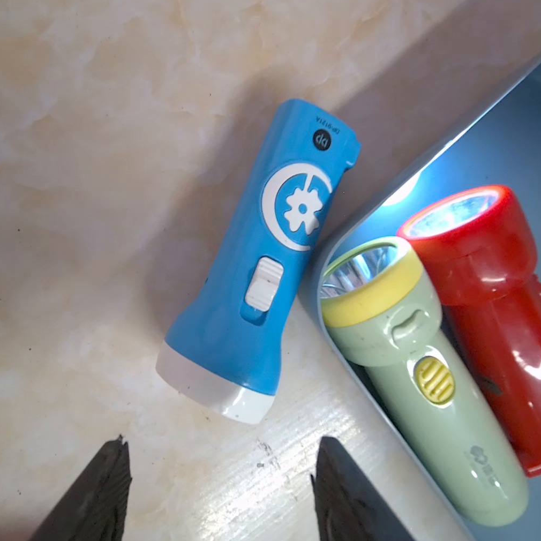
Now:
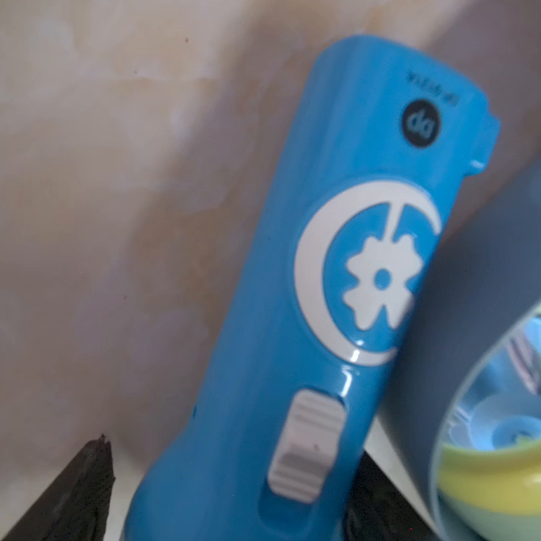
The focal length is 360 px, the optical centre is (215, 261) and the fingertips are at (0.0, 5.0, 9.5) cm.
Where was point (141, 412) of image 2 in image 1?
[167, 301]
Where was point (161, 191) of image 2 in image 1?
[190, 171]
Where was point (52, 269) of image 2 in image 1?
[126, 209]
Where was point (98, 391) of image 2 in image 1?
[143, 285]
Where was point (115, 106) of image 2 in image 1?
[170, 124]
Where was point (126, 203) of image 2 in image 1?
[170, 176]
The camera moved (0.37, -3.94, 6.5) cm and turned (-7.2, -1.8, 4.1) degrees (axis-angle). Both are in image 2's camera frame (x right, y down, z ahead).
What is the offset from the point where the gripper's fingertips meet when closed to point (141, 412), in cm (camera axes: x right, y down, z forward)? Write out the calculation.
Match in image 1: (167, 301)
Lens distortion: small
Corrected for the turn = (167, 301) rotated by (7.2, 1.8, -4.1) degrees = (180, 258)
Shift in y = 258 - 412 = -154 px
Pixels from centre = 258 - 261 = -3 px
Depth = (focal length * move down - pixels from centre * move ahead) / shift = (360 * (-3.94) - (-3) * 6.5) / (-154) = (-1418.4 - (-19.5)) / (-154) = -1398.9 / (-154) = 9.1 cm
Right of the camera ≈ -1.9 cm
Down from the camera ≈ 3.6 cm
Offset = (right, down, depth) - fingertips = (-1.9, 3.6, 9.1) - (0.0, 5.0, 9.5) = (-1.9, -1.4, -0.4) cm
Between the fingers? maybe
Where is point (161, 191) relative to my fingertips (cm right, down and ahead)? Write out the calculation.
Match in image 1: (190, 171)
Lens distortion: small, but non-square pixels can throw off triangulation
Estimated depth ≈ 8.7 cm
Right of the camera = (x - centre x) * depth / focal length = (161 - 215) * 8.7 / 360 = -1.3 cm
Down from the camera = (y - centre y) * depth / focal length = (191 - 261) * 8.7 / 360 = -1.7 cm
Offset = (right, down, depth) - fingertips = (-1.3, -1.7, 8.7) - (0.0, 5.0, 9.5) = (-1.3, -6.7, -0.8) cm
Between the fingers? no
